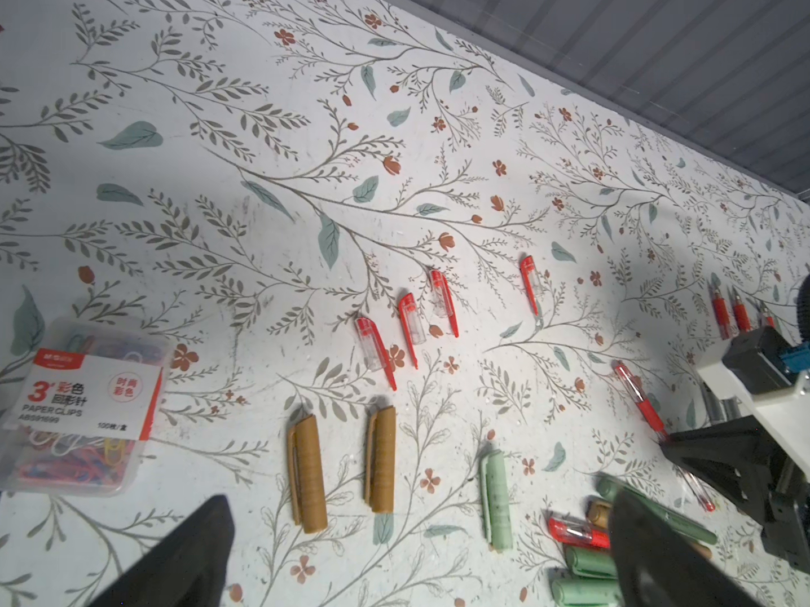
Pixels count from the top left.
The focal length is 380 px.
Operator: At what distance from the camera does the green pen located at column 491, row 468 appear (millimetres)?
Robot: 262 millimetres.
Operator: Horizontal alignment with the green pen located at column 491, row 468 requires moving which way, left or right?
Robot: Right.
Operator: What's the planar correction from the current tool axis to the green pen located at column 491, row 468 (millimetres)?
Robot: Right 51 millimetres; down 129 millimetres.
